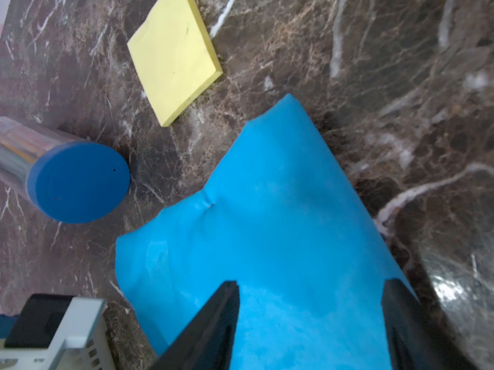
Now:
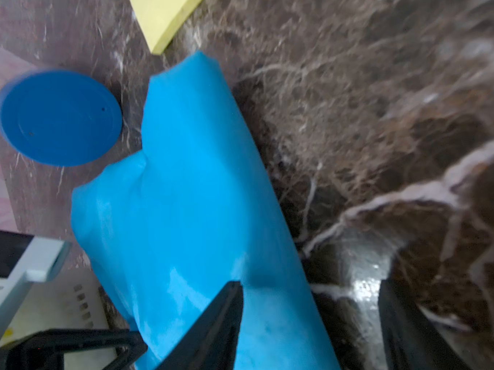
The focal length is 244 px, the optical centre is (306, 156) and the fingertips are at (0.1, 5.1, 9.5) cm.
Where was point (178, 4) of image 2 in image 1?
[186, 94]
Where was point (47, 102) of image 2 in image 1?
[71, 171]
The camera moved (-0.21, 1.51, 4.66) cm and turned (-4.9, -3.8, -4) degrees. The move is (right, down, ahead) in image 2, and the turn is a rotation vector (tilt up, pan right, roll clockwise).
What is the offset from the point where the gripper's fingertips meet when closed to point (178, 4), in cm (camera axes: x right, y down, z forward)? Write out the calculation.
Same point in image 1: (186, 94)
Lens distortion: small, but non-square pixels can throw off triangulation
Estimated depth: about 13.9 cm
Right of the camera: about -7.4 cm
Down from the camera: about -8.1 cm
Offset = (right, down, depth) - fingertips = (-7.4, -8.1, 13.9) - (0.1, 5.1, 9.5) = (-7.5, -13.2, 4.4) cm
Would closing now pinch that exact spot? no
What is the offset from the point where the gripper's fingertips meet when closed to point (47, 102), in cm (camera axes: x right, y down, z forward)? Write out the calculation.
Same point in image 1: (71, 171)
Lens distortion: small
Without the rotation = (71, 171) rotated by (4.9, 3.8, 4) degrees = (100, 135)
Parallax in x = 100 - 47 = 53 px
Pixels from centre = 100 - 306 = -206 px
Depth = (focal length * move right - pixels from centre * move ahead) / parallax = (244 * (-0.21) - (-206) * 4.66) / 53 = (-51.24 - (-959.96)) / 53 = 908.72 / 53 = 17.1 cm
Right of the camera: about -18.3 cm
Down from the camera: about -3.6 cm
Offset = (right, down, depth) - fingertips = (-18.3, -3.6, 17.1) - (0.1, 5.1, 9.5) = (-18.4, -8.7, 7.6) cm
Would closing now pinch that exact spot? no
